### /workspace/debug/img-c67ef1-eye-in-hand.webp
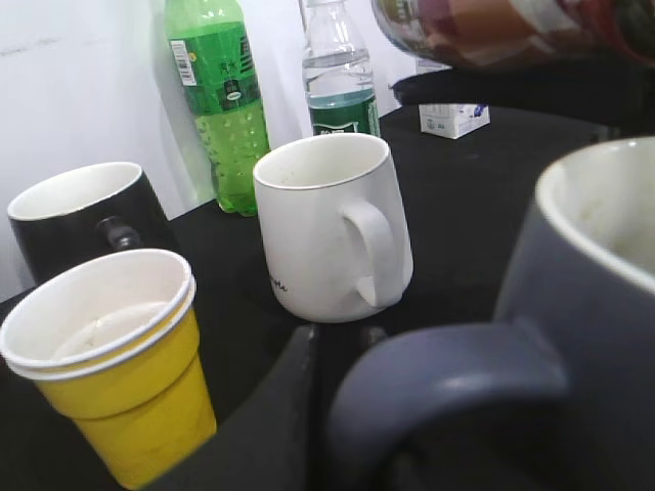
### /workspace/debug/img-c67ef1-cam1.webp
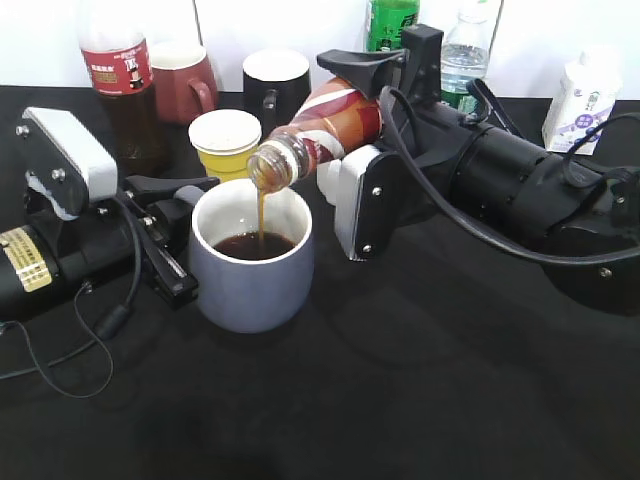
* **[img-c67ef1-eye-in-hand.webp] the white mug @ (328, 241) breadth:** 8 centimeters
